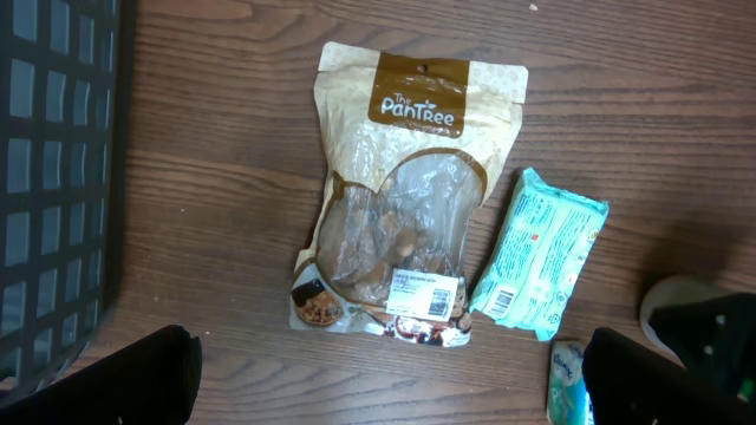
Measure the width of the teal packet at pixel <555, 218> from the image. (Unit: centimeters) 7.1
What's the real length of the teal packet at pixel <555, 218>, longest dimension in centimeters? 11.7
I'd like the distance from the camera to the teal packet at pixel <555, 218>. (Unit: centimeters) 29.2
